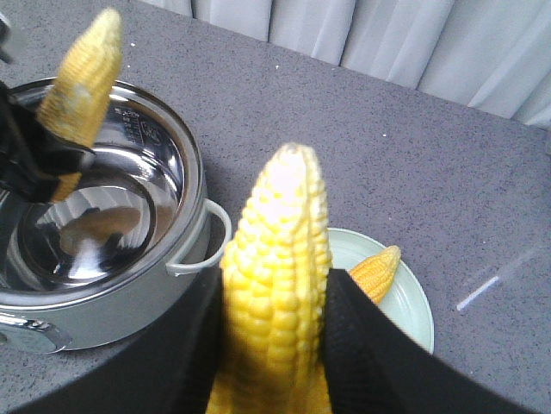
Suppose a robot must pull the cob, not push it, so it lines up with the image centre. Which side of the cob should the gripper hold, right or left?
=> right
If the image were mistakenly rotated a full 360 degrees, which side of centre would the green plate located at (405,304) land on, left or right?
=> right
